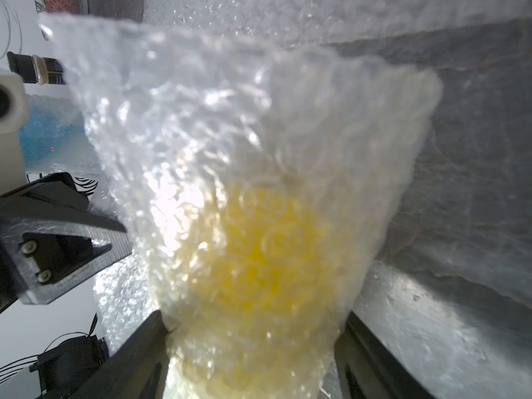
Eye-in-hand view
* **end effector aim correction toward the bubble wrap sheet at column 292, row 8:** 1.9 cm to the right, 10.8 cm up
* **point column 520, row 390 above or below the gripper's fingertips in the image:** below
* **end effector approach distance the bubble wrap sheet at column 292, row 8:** 8.1 cm
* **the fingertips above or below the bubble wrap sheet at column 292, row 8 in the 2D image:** below
